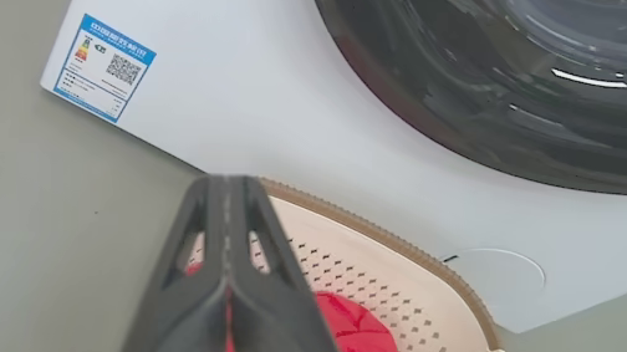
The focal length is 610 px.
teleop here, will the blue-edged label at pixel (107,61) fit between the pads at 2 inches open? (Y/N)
N.

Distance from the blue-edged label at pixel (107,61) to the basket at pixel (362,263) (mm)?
Approximately 280 millimetres.

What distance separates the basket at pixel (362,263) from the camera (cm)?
Approximately 50.8 centimetres.

